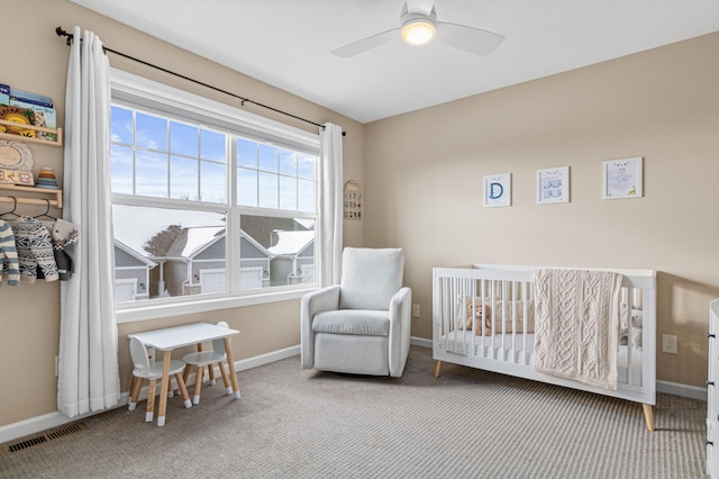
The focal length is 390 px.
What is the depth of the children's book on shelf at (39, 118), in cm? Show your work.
Edges: (18, 93), (55, 141)
Real size ~ 32.5 cm
Apparent size = sqrt((55 - 18)**2 + (141 - 93)**2) = 61 px
Distance = focal length * real size / apparent size = 390 * 32.5 / 61 = 207.8 cm
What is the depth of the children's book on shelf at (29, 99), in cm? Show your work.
Edges: (10, 96), (53, 105)
Real size ~ 23.3 cm
Apparent size = sqrt((53 - 10)**2 + (105 - 96)**2) = 44 px
Distance = focal length * real size / apparent size = 390 * 23.3 / 44 = 206.5 cm
